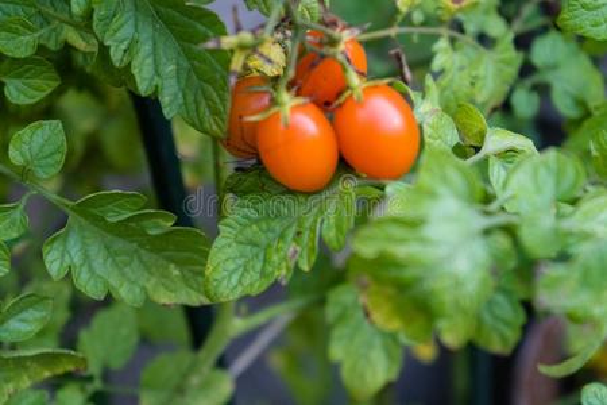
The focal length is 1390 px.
From this vantage point, how far off is the tomato at pixel (378, 132), in millimetres? Reply in plain English.
The tomato at pixel (378, 132) lies at roughly 542 mm from the camera.

Does the cluster of tomatoes at pixel (317, 134) fall at a range of less than 400 mm from the camera? Return a boolean.
False

Tell me how far it is between the cluster of tomatoes at pixel (317, 134) and the green leaf at pixel (437, 245). Report lengths in millimetres. Reply in plain English.
Taking depth into account, the cluster of tomatoes at pixel (317, 134) and the green leaf at pixel (437, 245) are 110 mm apart.

Taking the green leaf at pixel (437, 245) as the closer one, how much farther is the spot at pixel (162, 263), in millimetres? Reply in plain English.
The spot at pixel (162, 263) is more remote from the camera than the green leaf at pixel (437, 245) by 171 mm.

